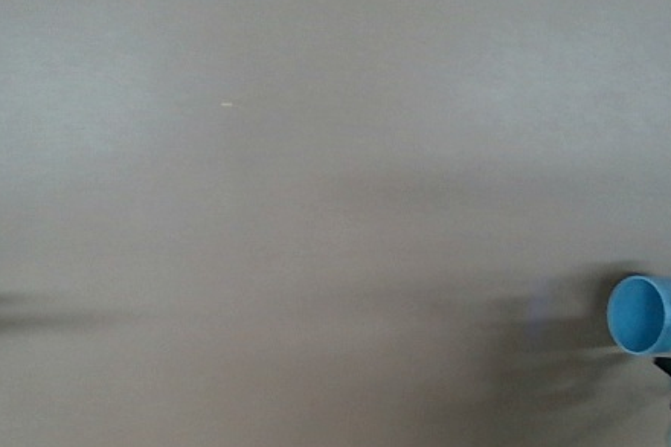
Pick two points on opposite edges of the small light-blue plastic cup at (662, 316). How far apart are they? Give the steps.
Physical span ≈ 7.1 cm
Endpoints: (662, 278), (662, 353)
Span in the image = 353 - 278 = 75 px
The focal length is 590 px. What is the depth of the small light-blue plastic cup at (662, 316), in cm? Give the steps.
Distance = focal length × physical span / span in the image = 590 × 7.1 / 75 = 55.9 cm
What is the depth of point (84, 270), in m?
0.530
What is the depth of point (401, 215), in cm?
55.6
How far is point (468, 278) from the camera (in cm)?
58.3
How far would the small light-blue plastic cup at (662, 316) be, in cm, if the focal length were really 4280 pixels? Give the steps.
Distance = focal length × physical span / span in the image = 4280 × 7.1 / 75 = 405.2 cm
